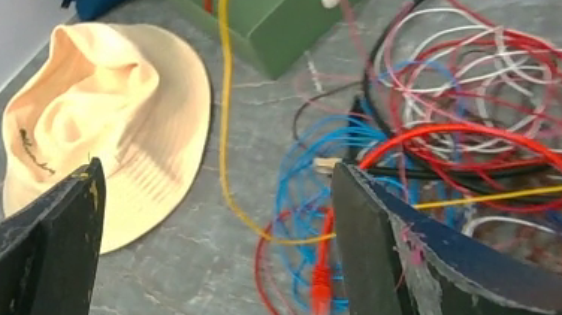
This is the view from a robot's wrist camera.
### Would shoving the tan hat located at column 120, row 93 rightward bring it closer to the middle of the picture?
Yes.

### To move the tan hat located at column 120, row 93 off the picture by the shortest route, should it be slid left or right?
Left.

